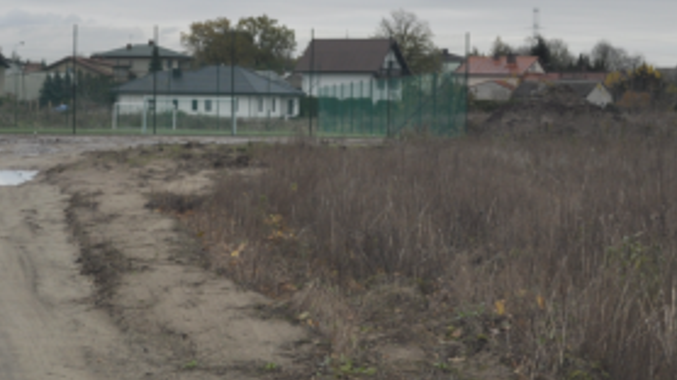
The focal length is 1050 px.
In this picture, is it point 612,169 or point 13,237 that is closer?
point 13,237

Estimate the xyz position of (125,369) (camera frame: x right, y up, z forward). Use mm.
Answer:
(-1474, -1235, 7237)

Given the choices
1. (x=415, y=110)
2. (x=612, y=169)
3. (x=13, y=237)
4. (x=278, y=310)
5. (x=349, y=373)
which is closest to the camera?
(x=349, y=373)

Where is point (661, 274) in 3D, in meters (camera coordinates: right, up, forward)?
(2.44, -0.63, 8.32)

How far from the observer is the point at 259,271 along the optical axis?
1052 cm

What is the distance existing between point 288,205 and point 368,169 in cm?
315

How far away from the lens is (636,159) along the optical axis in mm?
19410

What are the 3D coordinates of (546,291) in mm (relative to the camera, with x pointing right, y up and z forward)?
(1588, -767, 8332)

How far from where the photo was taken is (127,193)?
57.7 feet

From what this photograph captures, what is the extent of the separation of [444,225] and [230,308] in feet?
11.8

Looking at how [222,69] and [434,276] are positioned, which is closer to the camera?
[434,276]

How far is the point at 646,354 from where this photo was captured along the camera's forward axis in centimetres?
653

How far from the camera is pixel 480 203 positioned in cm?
1299

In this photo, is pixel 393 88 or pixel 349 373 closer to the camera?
pixel 349 373

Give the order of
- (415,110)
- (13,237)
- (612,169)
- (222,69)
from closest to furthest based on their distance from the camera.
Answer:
(13,237), (612,169), (415,110), (222,69)

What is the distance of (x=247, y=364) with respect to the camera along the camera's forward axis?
7.47m

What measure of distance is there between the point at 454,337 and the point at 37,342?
3.13 metres

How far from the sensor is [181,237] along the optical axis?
12.8 m

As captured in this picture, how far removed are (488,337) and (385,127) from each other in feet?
113

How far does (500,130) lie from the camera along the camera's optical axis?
37028 mm

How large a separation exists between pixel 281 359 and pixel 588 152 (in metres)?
15.2

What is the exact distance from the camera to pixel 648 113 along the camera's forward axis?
40.9 meters

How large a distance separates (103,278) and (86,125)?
36099 millimetres
